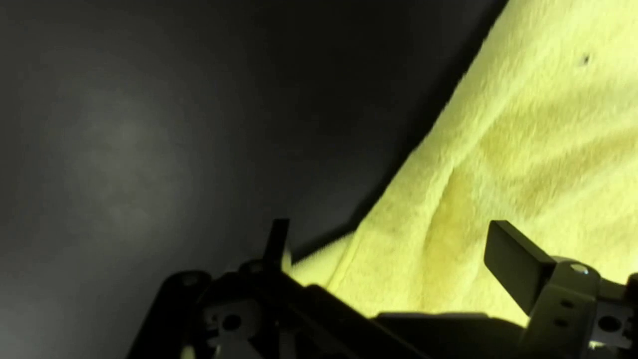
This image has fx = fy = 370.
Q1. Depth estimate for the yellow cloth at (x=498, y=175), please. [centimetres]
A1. The yellow cloth at (x=498, y=175) sits about 21.9 centimetres away.

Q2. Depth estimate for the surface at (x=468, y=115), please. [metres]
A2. Its depth is about 0.209 metres.

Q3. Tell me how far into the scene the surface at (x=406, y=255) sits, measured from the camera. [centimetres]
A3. Approximately 24.1 centimetres.

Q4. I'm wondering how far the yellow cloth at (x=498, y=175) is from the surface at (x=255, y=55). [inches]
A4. Estimated: 6.3 inches.

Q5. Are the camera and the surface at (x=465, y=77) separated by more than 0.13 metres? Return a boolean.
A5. True

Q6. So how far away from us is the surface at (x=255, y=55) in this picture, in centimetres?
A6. About 21.3 centimetres.

